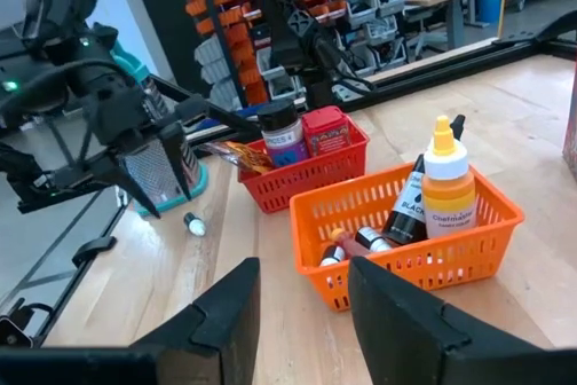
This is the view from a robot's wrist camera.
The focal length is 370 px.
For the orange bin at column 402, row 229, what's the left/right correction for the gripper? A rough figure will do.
right: 4 in
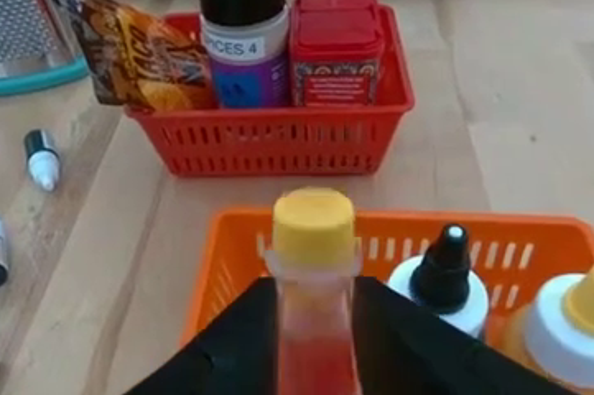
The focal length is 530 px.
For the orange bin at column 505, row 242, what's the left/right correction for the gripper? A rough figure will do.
right: 3 in
